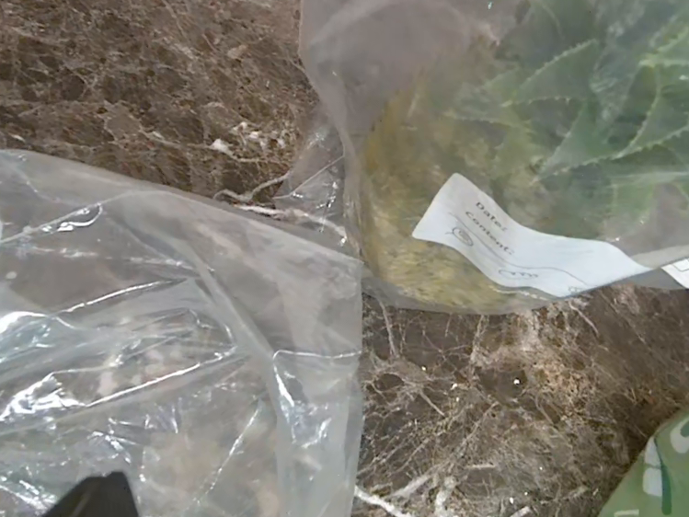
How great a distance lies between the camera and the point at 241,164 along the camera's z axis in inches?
13.51

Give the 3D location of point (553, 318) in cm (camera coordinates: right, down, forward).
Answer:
(13.0, 3.4, 37.7)

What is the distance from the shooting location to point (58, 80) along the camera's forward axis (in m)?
0.326

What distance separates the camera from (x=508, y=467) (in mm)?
354

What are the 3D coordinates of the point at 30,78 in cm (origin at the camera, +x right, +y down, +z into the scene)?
(-15.6, -8.7, 32.3)

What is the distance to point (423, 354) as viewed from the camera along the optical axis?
352 mm

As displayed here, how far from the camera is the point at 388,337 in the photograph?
1.142ft

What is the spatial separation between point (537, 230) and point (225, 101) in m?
0.214

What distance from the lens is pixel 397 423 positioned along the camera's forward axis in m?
0.342

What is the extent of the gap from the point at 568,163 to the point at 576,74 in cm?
2.9

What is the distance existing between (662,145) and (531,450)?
9.75 inches

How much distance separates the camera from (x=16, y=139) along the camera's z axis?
31.8 cm

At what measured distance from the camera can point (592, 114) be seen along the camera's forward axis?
0.474ft

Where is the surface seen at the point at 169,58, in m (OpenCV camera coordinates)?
(-0.095, -0.105, 0.343)

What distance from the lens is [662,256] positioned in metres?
0.189
